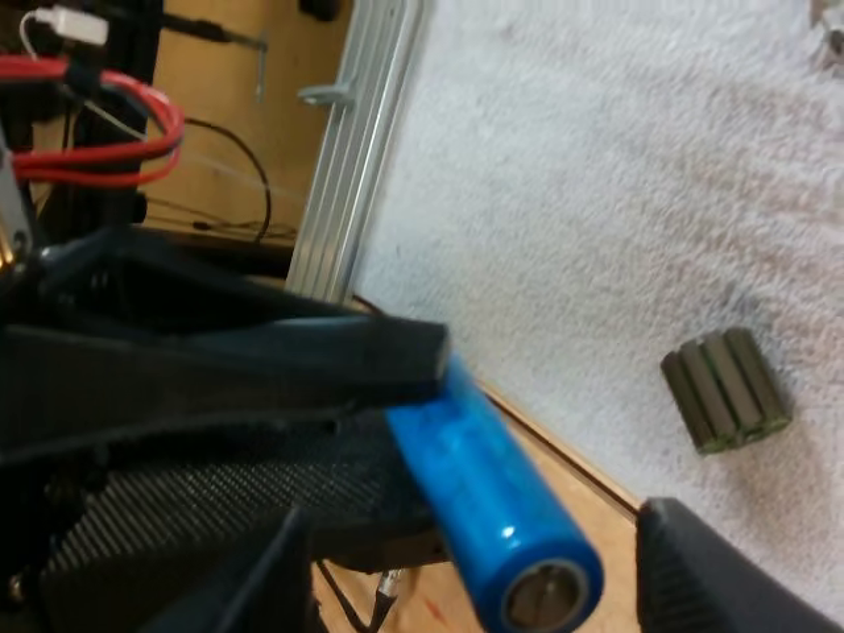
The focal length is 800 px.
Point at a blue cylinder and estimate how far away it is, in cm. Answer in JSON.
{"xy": [508, 530], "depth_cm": 10.7}
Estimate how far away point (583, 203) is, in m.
0.435
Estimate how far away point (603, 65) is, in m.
0.430
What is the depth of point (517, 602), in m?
0.107
